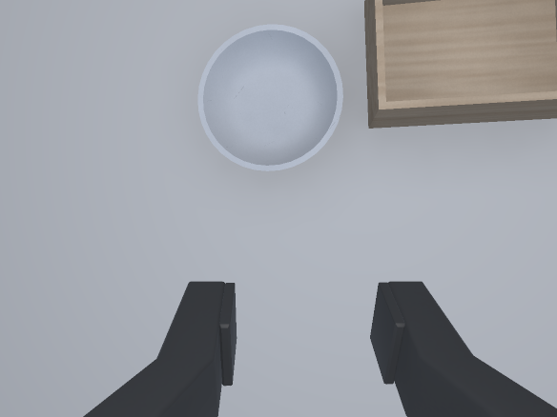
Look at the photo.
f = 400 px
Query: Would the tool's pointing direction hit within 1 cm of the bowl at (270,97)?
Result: No.
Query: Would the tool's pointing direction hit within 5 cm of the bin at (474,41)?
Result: No.
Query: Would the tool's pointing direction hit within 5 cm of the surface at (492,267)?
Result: No.
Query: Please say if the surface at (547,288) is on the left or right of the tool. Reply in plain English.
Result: The surface at (547,288) is positioned to the gripper's right.
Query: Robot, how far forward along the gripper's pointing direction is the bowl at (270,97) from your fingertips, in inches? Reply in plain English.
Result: Projected onto the approach axis, the distance from the fingertips to the bowl at (270,97) comes to 5.9 in.
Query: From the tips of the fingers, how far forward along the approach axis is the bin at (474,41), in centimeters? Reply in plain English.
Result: To be level with the bin at (474,41), the gripper must still advance 14.4 cm.
